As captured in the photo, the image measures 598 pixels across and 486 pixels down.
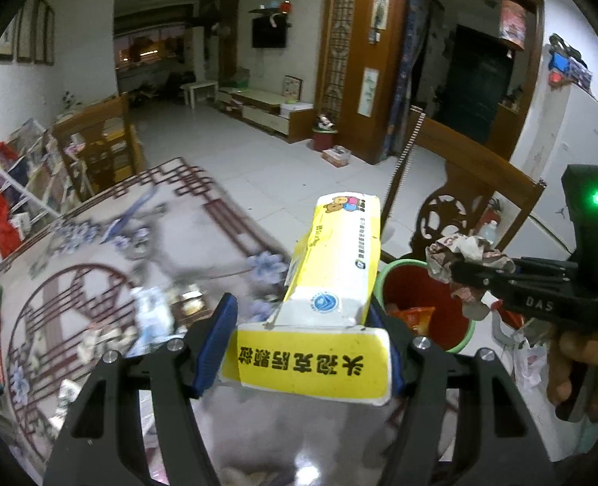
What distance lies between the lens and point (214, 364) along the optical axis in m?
0.075

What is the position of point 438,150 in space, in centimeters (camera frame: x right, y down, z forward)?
(36.2, -23.8, 51.3)

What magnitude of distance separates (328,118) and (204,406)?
2593 millimetres

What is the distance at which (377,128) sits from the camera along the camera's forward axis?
6.680 feet

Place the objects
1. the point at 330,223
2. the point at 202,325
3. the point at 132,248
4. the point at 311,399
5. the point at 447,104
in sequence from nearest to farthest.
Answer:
the point at 202,325 < the point at 330,223 < the point at 311,399 < the point at 132,248 < the point at 447,104

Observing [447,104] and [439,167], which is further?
[447,104]

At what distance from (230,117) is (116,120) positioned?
5.477 ft

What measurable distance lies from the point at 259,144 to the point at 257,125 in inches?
21.31

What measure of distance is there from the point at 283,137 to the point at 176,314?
2.597m

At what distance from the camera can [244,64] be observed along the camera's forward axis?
2.847 meters

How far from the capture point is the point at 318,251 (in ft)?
0.402

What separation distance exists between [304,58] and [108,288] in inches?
111.66

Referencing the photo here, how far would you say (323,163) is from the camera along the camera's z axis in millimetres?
2189

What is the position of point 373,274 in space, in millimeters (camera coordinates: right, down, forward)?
(36, 15, 112)

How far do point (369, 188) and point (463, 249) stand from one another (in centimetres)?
191.0

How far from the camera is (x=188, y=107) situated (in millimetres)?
3616

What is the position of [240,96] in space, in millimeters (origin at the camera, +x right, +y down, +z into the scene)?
(-790, -1958, 2710)

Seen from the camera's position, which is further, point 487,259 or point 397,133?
point 397,133

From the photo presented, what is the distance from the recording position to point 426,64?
1890mm

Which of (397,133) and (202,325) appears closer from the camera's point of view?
(202,325)

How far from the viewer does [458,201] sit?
0.534 m

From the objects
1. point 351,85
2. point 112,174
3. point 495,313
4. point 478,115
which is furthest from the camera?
point 478,115

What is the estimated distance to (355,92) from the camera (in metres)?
1.928
